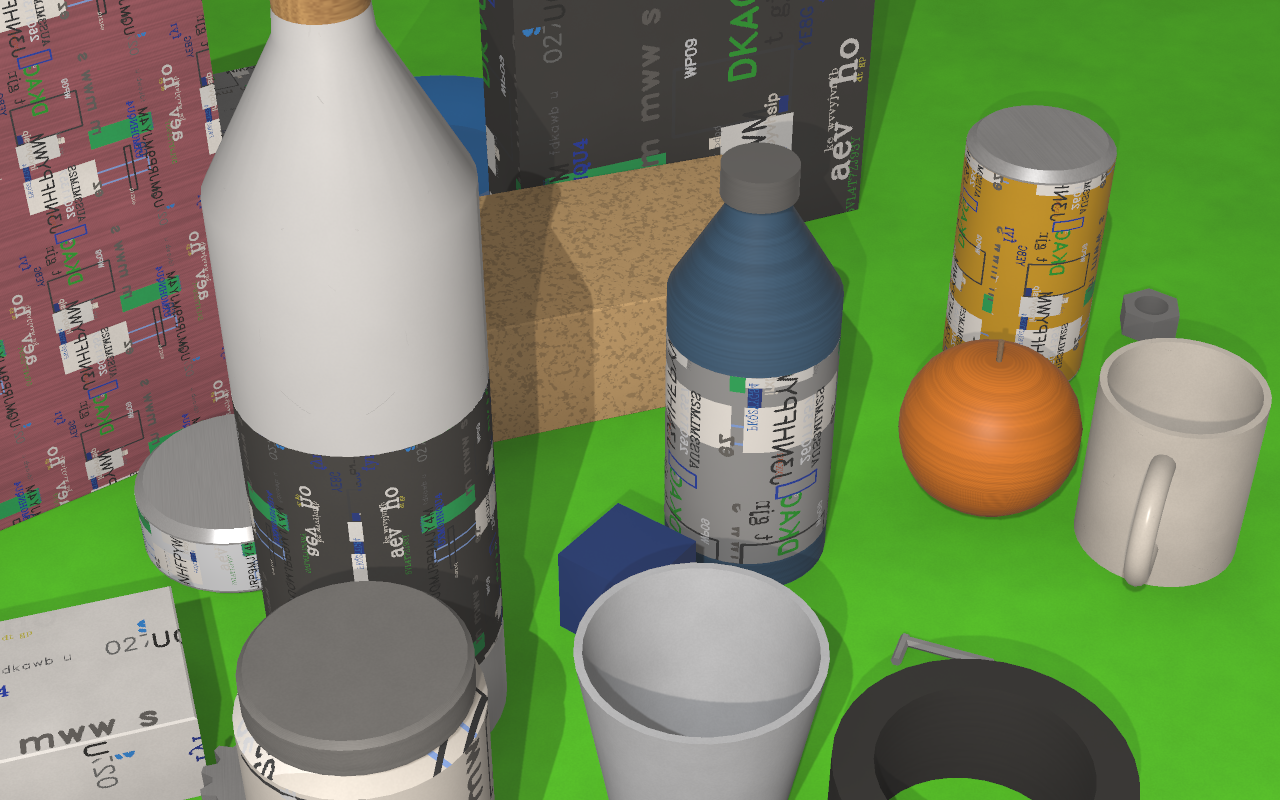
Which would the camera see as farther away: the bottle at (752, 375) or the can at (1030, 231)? can
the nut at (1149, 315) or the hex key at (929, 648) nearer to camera hex key
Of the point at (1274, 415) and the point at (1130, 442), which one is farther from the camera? point at (1274, 415)
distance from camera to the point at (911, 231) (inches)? 40.8
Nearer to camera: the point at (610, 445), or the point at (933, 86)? point at (610, 445)
